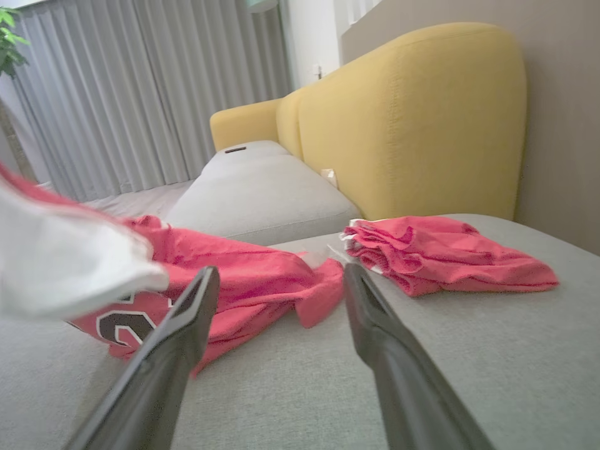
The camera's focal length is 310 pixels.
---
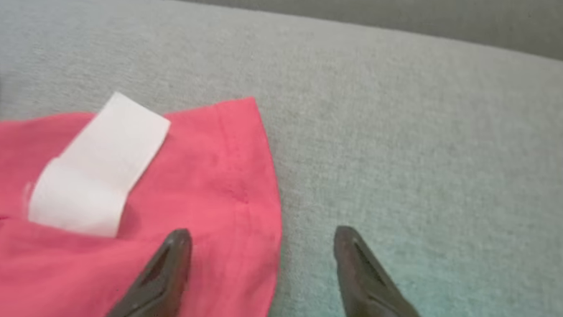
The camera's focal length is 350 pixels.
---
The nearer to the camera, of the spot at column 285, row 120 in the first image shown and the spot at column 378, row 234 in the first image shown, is the spot at column 378, row 234 in the first image shown.
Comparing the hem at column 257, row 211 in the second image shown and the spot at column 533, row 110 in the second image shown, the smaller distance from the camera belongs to the hem at column 257, row 211 in the second image shown.
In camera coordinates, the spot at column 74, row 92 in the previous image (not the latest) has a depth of 3.30 m.
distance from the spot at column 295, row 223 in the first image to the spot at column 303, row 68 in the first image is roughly 2.56 m
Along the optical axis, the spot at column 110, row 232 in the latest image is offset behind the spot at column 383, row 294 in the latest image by 0.03 m.
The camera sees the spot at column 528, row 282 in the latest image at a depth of 0.12 m.
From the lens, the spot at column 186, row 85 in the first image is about 3.48 m away.
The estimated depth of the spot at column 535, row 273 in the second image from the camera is 0.12 m.
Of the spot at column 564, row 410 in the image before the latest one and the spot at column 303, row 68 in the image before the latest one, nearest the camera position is the spot at column 564, row 410 in the image before the latest one.
